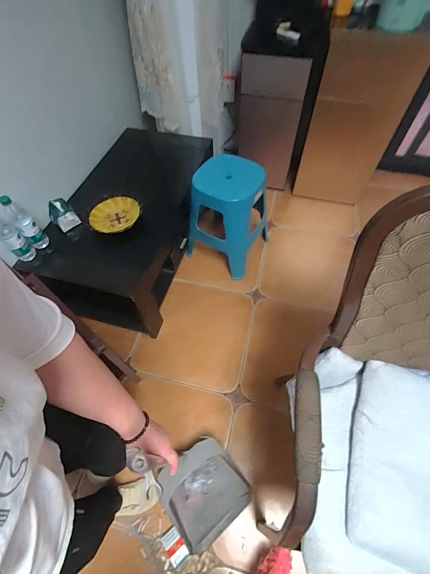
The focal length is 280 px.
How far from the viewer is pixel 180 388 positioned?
1.165 metres

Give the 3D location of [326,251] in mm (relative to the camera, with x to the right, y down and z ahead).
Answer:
(660, -208, 1626)

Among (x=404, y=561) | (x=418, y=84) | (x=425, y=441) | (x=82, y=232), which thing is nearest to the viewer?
(x=404, y=561)

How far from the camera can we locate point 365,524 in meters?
0.530

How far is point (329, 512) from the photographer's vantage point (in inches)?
21.76

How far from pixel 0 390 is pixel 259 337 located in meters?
1.148

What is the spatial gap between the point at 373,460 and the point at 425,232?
1.563ft

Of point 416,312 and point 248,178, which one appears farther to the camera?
point 248,178

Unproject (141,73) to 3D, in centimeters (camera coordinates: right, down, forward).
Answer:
(-35.9, -104.4, 134.5)

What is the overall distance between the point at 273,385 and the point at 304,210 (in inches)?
42.66

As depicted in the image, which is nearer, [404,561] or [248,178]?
[404,561]

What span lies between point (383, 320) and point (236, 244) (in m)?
0.875

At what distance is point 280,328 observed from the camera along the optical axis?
1.284m

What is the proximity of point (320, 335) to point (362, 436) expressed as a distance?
230 mm

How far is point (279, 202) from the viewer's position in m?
1.709

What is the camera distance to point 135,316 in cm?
107.7

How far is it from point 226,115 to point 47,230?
1.311 meters

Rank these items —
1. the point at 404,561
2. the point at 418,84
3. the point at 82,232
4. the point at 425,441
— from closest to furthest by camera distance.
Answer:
1. the point at 404,561
2. the point at 425,441
3. the point at 82,232
4. the point at 418,84

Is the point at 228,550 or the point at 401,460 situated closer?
the point at 401,460

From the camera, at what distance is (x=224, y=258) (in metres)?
1.460

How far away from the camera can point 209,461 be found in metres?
1.002

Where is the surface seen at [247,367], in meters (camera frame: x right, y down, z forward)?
(0.143, 0.352, 1.208)

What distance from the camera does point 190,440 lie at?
1.007 metres
